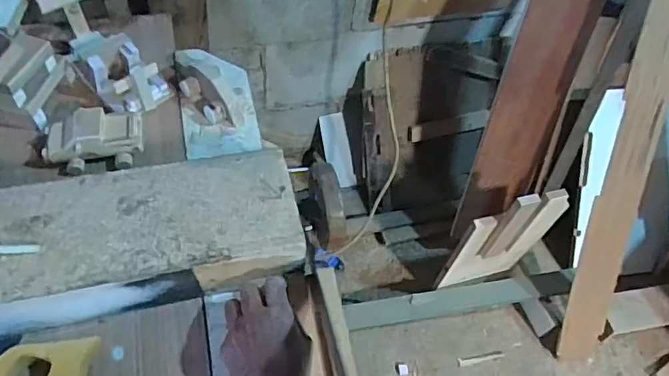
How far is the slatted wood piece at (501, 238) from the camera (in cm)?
115.4
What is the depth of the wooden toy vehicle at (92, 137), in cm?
58.3
